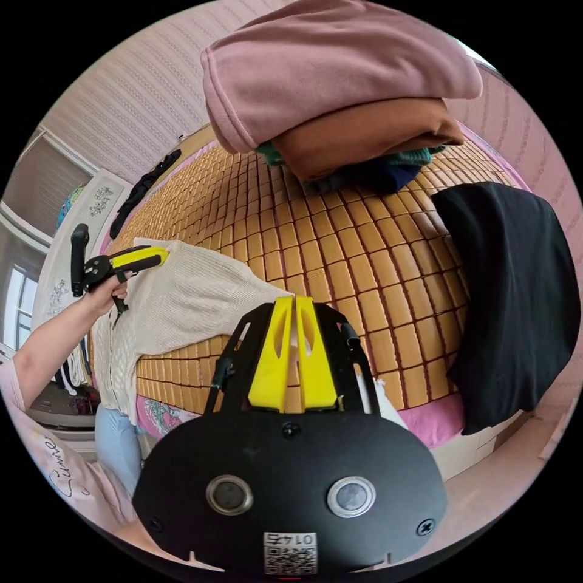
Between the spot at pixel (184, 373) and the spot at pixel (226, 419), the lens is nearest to the spot at pixel (226, 419).
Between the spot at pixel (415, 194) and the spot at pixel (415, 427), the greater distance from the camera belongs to the spot at pixel (415, 194).
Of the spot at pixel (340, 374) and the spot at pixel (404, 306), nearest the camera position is the spot at pixel (340, 374).
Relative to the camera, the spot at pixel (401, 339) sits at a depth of 0.142 metres.
